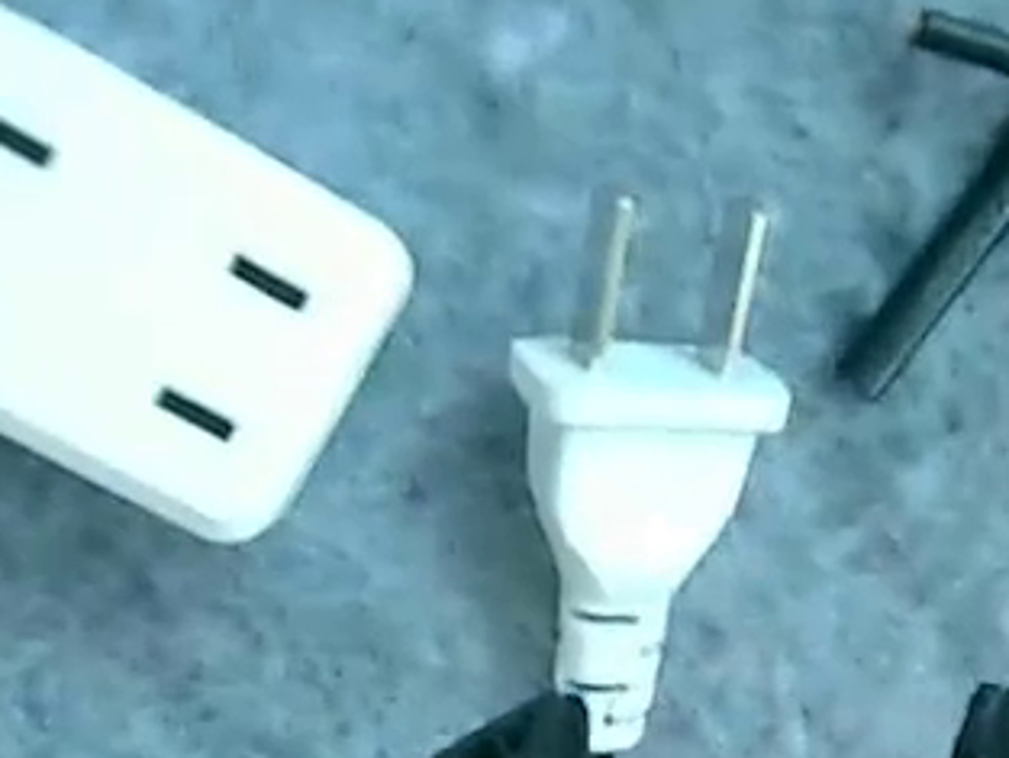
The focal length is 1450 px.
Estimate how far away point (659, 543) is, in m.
0.130
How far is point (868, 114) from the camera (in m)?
0.136
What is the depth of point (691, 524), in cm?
13.0
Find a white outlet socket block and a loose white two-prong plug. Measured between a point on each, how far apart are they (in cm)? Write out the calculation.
White outlet socket block: at (43, 237), depth ≈ 11.4 cm
Loose white two-prong plug: at (646, 459), depth ≈ 12.8 cm
Offset across the image ≈ 4.9 cm
Depth offset = 12.8 − 11.4 = 1.4 cm
Straight-line distance = √(offset across the image² + depth offset²) = √(4.9² + 1.4²) = 5.1 cm
